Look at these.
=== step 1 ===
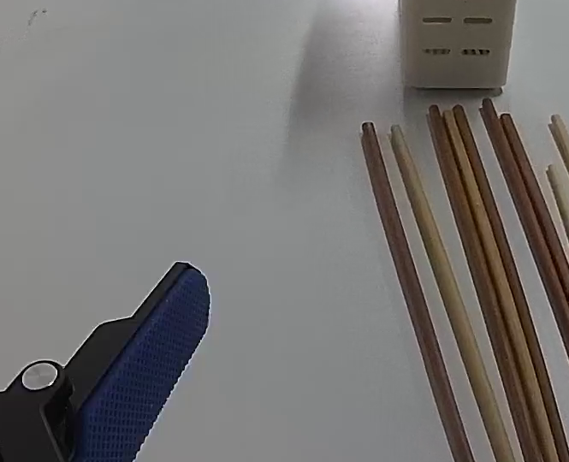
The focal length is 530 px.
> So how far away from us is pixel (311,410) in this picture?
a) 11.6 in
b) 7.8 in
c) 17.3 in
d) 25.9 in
b
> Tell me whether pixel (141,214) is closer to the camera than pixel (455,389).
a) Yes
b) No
b
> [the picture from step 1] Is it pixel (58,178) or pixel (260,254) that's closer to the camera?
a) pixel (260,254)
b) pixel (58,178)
a
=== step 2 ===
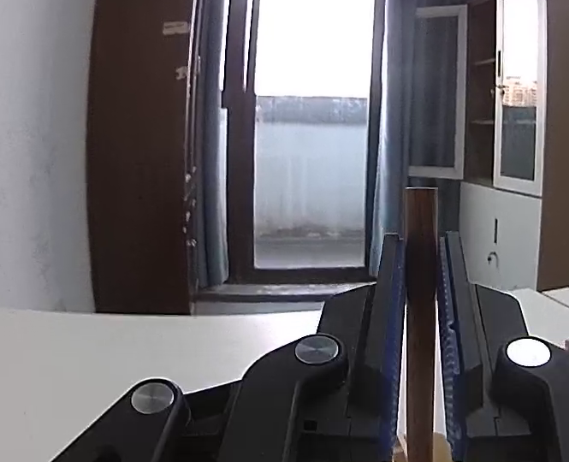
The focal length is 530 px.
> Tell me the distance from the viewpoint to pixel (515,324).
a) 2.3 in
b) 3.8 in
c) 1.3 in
b
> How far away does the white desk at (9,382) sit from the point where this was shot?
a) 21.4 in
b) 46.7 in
a
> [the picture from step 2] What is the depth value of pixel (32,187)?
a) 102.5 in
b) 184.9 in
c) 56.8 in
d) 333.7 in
c
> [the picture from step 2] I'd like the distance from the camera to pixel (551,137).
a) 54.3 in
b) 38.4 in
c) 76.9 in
c
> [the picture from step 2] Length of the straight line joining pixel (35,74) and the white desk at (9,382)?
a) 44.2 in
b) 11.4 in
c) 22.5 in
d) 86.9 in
a
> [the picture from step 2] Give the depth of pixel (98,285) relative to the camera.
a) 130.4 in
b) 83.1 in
b
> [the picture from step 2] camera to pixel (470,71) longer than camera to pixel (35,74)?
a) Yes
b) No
a
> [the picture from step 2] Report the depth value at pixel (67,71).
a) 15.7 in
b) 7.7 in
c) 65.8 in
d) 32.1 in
c
